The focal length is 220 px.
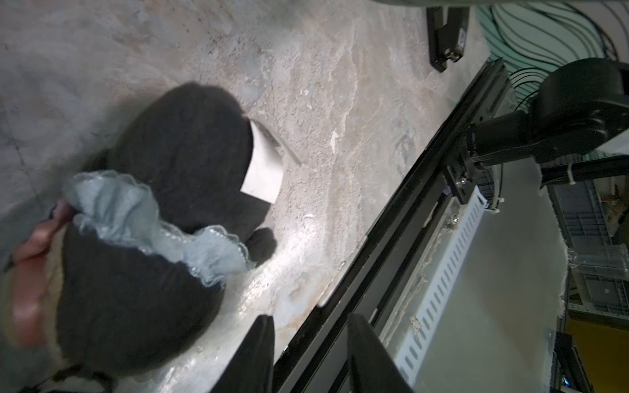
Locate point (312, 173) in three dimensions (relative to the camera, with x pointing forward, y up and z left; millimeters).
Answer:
(188, 21, -2)

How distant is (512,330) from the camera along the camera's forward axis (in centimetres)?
36.6

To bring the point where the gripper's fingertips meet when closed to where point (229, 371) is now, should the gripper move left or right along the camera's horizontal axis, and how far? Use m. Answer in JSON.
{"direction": "left", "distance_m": 0.024}

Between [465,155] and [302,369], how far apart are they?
0.33m

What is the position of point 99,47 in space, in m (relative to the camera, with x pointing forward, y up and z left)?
(0.121, 0.079, 0.117)

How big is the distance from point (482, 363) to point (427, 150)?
0.28 metres

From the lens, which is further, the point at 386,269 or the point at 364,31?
the point at 364,31

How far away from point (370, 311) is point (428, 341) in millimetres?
95

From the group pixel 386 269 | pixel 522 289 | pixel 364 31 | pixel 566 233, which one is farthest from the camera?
pixel 566 233

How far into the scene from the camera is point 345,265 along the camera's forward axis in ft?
0.65

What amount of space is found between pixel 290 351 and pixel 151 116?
0.16 metres

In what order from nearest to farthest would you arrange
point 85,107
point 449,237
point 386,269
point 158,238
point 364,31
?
point 158,238 < point 85,107 < point 386,269 < point 364,31 < point 449,237

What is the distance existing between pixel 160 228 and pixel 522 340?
565mm

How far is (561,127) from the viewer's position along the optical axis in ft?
0.81

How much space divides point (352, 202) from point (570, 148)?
27.1cm

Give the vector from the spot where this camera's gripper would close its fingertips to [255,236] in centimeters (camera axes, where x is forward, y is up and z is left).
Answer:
(1.0, 3.4, 2.6)

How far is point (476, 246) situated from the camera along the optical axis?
0.33 meters

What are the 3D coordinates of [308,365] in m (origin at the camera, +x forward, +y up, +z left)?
(0.166, -0.116, 0.002)

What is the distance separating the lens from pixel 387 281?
0.22m

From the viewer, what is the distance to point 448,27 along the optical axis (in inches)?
11.94

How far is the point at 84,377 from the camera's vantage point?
0.08 m

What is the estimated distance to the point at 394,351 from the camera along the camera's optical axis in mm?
212

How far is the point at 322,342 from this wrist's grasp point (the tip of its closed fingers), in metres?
0.10

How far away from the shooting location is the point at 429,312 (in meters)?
0.25

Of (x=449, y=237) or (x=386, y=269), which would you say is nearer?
(x=386, y=269)

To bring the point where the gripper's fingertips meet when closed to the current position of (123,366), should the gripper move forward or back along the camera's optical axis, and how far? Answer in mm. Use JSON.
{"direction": "back", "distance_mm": 20}

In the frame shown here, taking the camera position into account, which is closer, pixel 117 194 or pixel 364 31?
pixel 117 194
